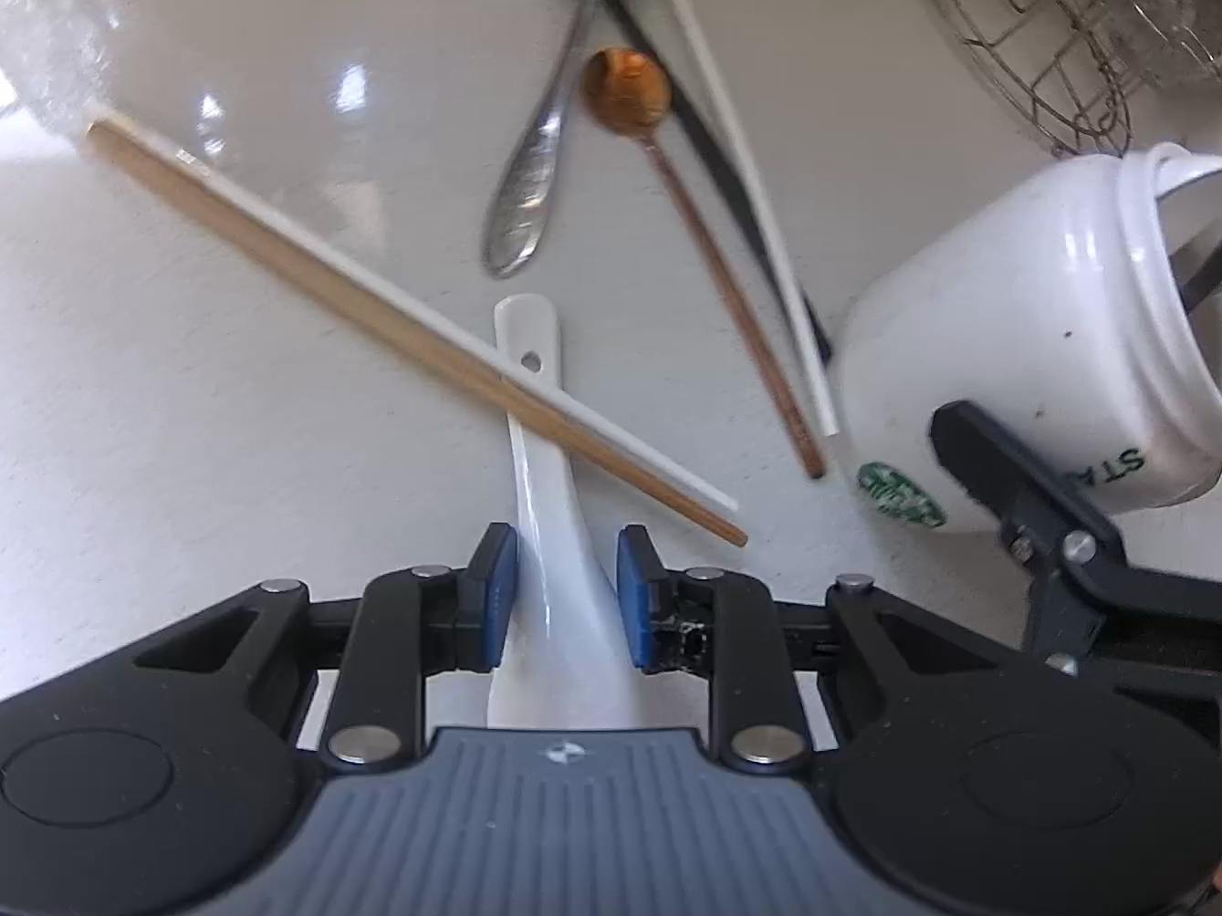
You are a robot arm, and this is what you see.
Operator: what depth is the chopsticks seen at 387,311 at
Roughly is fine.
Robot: Its depth is about 19 cm.
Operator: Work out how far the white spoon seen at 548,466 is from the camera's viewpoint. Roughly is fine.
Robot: I'd say 18 cm.
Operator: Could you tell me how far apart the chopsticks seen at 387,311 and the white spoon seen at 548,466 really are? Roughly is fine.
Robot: Around 6 cm, point to point.
